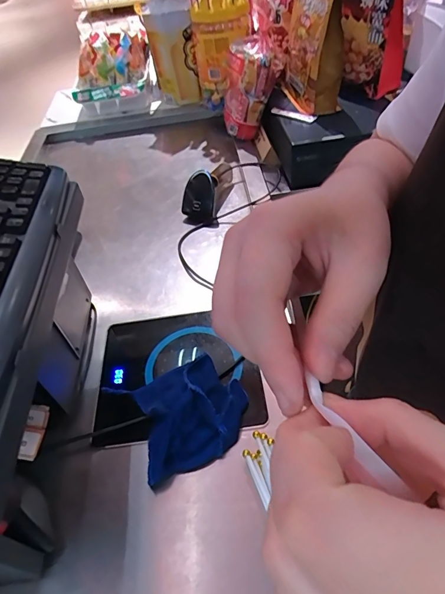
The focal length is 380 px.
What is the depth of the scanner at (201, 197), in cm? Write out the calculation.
Edges: (200, 170), (197, 224)
Actual size ≈ 11.1 cm
Size in pixels = √((200 − 197)² + (224 − 170)²) = 54 px
Depth = focal length × actual size / size in pixels = 380 × 11.1 / 54 = 78.1 cm
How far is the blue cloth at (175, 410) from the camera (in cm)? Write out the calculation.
Edges: (148, 446), (248, 398)
Actual size ≈ 14.1 cm
Size in pixels = √((248 − 148)² + (446 − 398)²) = 111 px
Depth = focal length × actual size / size in pixels = 380 × 14.1 / 111 = 48.3 cm
